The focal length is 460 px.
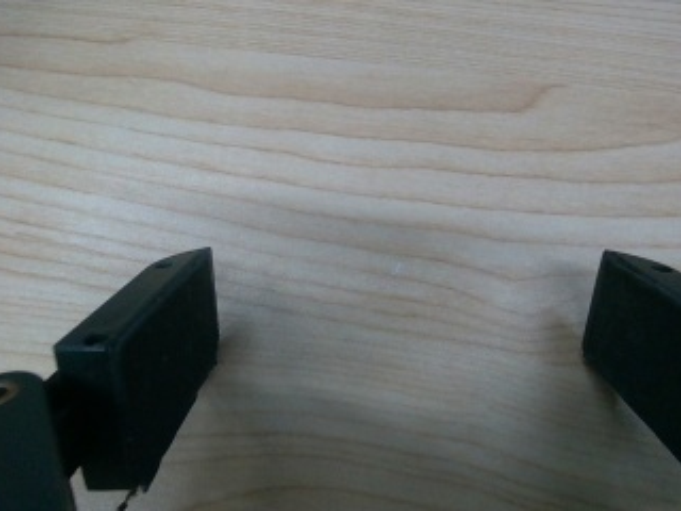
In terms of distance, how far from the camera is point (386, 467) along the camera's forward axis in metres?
0.090

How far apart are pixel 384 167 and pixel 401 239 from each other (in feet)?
0.075

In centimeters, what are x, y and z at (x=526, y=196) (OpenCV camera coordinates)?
(4.8, -1.5, 11.8)

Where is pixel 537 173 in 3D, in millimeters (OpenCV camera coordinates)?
(53, -22, 121)

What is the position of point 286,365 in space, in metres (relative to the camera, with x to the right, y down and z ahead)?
(-0.012, 0.024, 0.100)

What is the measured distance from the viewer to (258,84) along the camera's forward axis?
14.0 centimetres

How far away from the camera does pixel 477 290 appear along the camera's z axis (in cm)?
10.6

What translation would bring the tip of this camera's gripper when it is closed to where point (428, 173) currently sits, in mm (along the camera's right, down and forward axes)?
(11, -30, 10)

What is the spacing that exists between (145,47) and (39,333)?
3.75 inches

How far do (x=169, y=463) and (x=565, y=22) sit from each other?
170 millimetres

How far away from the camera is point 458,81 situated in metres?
0.138

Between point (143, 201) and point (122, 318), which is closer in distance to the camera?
point (122, 318)

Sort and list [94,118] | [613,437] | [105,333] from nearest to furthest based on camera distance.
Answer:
[105,333], [613,437], [94,118]

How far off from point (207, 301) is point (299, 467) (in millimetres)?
37

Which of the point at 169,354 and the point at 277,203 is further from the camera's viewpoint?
the point at 277,203

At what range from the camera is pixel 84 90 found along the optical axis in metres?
0.141

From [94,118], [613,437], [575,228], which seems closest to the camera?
[613,437]

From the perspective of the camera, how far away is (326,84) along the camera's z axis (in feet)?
0.457

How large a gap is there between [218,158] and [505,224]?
78 mm

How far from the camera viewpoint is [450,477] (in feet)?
0.290

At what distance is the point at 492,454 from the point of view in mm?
90

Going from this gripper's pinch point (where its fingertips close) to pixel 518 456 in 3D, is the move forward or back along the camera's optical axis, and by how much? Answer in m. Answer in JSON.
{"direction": "back", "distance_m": 0.022}

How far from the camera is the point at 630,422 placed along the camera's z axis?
92 mm

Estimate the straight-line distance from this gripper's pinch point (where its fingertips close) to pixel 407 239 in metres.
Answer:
0.013

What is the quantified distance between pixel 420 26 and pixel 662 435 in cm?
13.3

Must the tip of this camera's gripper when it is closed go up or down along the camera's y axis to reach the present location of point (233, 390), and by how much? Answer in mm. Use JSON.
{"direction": "down", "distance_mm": 20}
